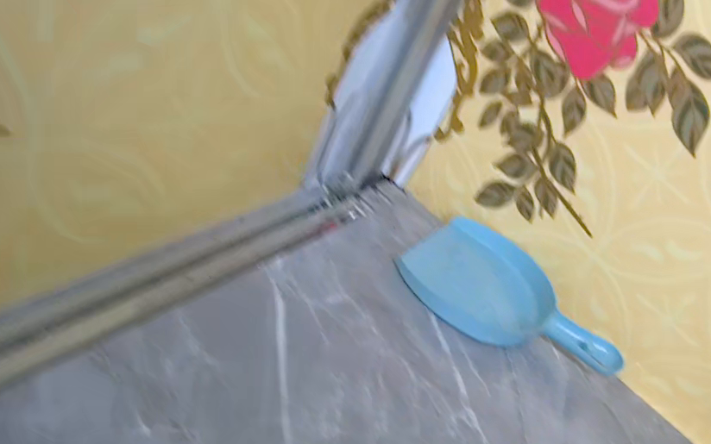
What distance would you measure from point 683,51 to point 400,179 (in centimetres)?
28.4

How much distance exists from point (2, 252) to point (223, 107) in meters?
0.143

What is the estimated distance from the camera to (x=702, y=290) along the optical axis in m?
0.451

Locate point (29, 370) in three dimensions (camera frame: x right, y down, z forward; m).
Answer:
(-0.148, 0.070, 0.324)

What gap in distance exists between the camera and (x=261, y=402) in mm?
349

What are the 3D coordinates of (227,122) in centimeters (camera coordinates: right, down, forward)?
(-7.7, -5.8, 44.0)

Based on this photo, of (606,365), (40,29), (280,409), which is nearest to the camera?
(40,29)

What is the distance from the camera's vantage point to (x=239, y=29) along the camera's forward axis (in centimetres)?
39.7

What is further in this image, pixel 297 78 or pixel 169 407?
pixel 297 78

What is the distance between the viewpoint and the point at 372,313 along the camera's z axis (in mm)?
436

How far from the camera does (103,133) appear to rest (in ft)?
1.219

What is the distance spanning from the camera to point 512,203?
1.763ft

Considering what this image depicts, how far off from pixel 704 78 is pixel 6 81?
42.9 cm

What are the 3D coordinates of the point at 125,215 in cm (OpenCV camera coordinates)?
(-13.4, 0.1, 42.2)

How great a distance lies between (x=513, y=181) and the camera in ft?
1.743

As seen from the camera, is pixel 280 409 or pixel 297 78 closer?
pixel 280 409

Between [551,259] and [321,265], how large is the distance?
0.716ft

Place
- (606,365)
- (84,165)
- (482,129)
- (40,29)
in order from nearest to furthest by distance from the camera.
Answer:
(40,29)
(84,165)
(606,365)
(482,129)

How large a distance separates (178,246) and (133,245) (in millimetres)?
28

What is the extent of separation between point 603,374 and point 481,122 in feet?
0.786

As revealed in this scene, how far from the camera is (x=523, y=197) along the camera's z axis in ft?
1.740

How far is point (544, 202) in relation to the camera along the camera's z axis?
51.8cm

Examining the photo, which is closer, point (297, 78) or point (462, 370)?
point (462, 370)
